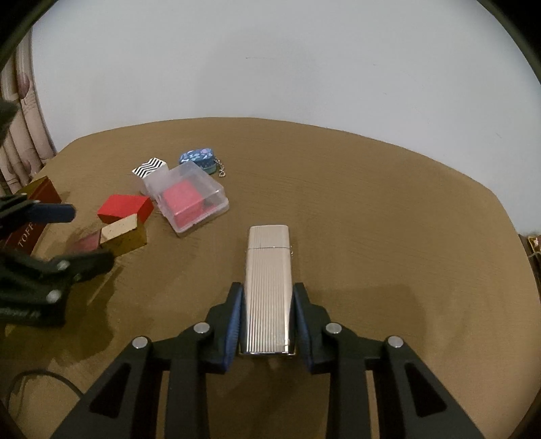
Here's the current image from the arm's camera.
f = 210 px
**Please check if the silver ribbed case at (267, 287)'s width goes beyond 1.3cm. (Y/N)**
Y

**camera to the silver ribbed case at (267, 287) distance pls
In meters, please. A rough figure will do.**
0.11

